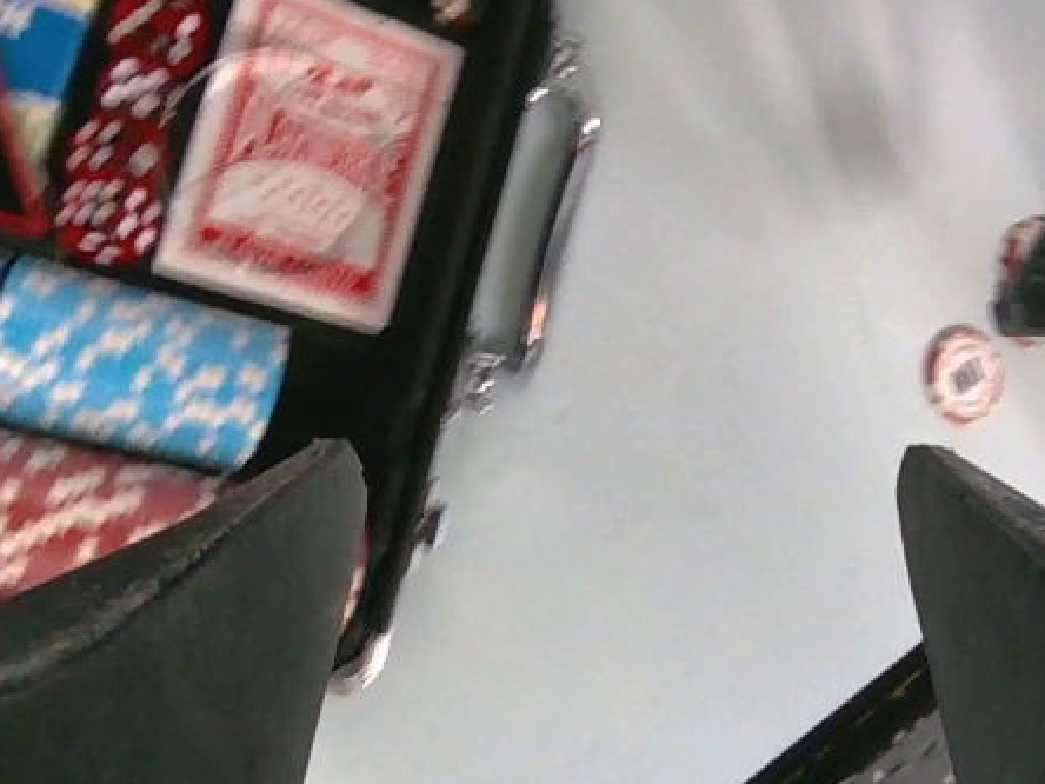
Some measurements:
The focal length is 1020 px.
Measured across, the card deck comes to 6.7 centimeters.
